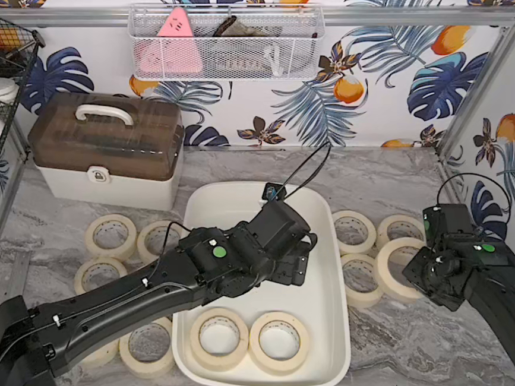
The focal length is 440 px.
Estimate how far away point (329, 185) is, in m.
1.16
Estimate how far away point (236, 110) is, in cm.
117.4
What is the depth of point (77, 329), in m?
0.44
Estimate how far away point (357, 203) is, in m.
1.12
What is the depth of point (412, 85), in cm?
110.8
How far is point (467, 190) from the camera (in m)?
1.18
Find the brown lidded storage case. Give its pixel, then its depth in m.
(126, 152), 1.009 m
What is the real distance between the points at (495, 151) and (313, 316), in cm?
60.3
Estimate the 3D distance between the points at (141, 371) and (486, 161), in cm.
94.7
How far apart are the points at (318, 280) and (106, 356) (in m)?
0.47
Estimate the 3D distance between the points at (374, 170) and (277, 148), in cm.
26.8
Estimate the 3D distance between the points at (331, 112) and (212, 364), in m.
0.71
